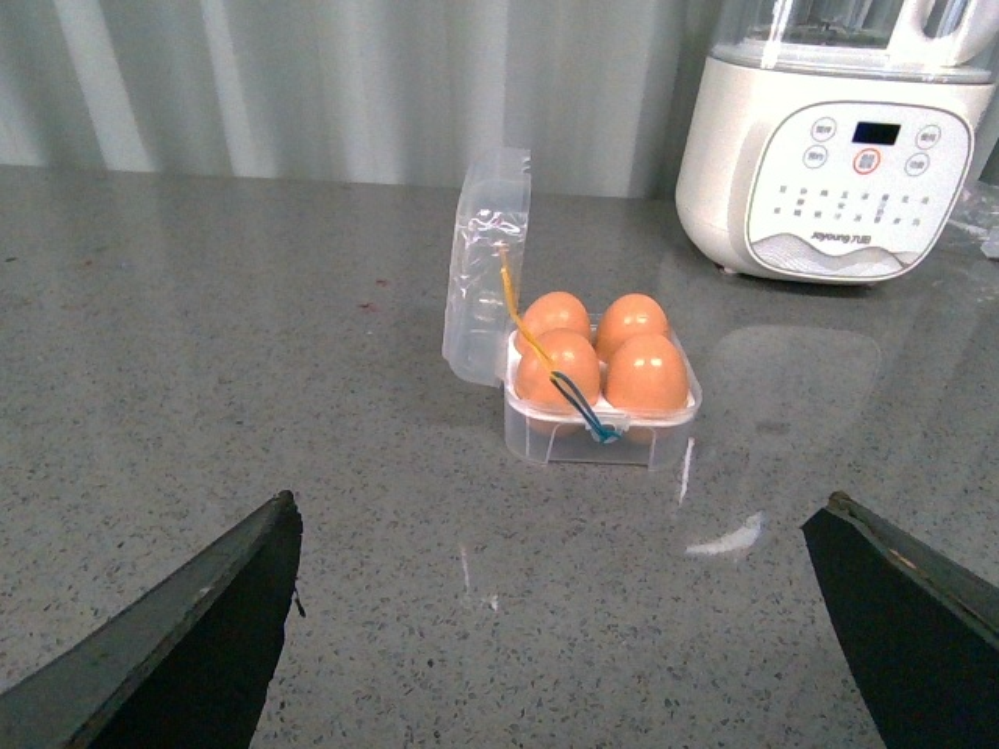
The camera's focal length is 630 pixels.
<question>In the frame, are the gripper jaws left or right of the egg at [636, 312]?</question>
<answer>left</answer>
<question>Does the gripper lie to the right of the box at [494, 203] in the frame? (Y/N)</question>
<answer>Y</answer>
